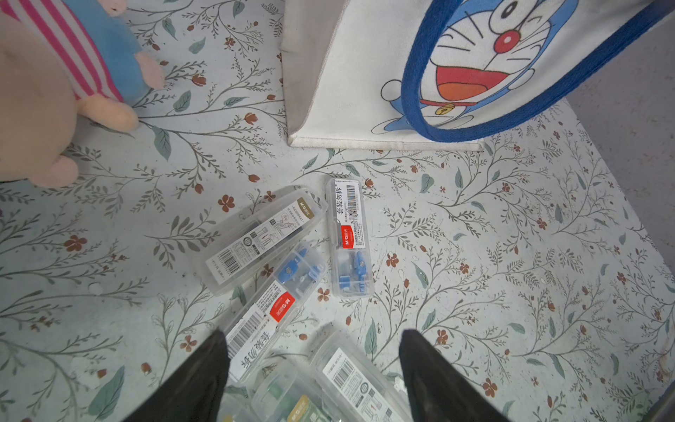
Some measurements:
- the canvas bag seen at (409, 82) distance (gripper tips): 0.180 m
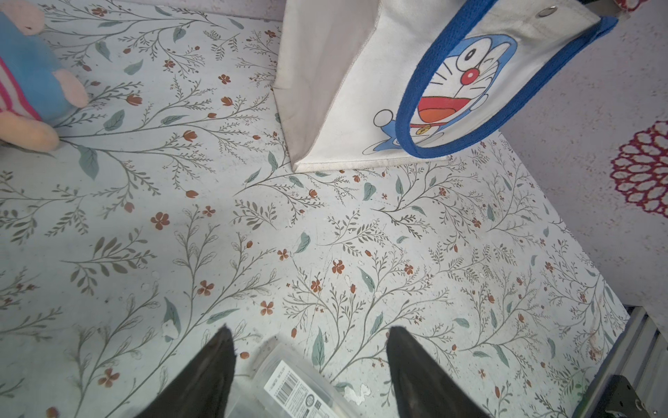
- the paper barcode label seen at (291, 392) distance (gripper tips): 0.148 m
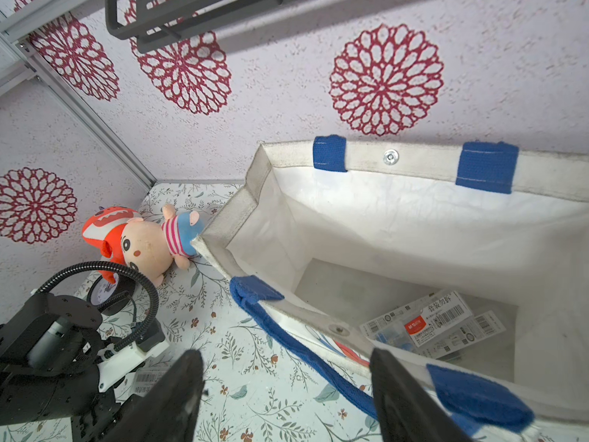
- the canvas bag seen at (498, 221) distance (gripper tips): 0.221 m
